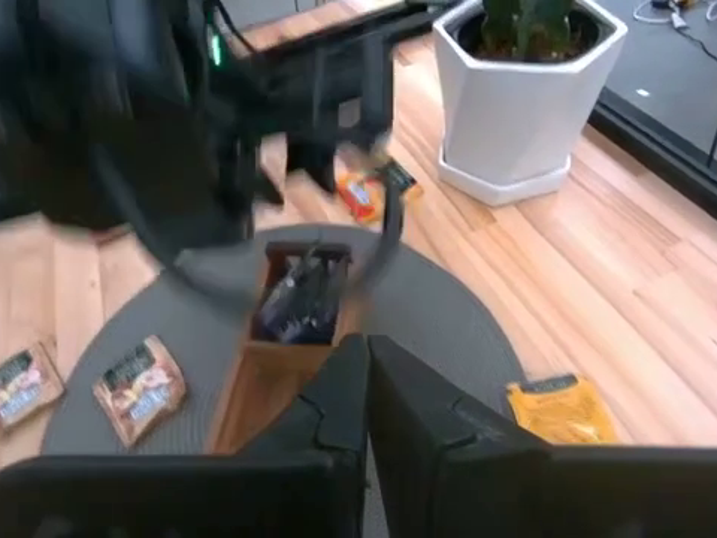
How far back from the lens is the spot at pixel [418, 106]? Roughly is fine.
=> Around 57 cm.
Is the spot at pixel [35, 283] more distant from the camera than 100 cm? Return a boolean.
=> False
Let me know whether the spot at pixel [677, 45] is farther from the camera than 510 cm. Return a boolean.
=> False
For this image, determine the depth of the spot at pixel [26, 277]. Roughly is fine.
=> The camera is 47 cm from the spot at pixel [26, 277].
Report the depth value at the spot at pixel [339, 196]. Roughly is fine.
=> 50 cm, roughly.
The spot at pixel [232, 232] — depth? Roughly is fine.
=> It's about 20 cm away.
Camera-to-spot at pixel [338, 111] range? Roughly is fine.
=> That's 22 cm.
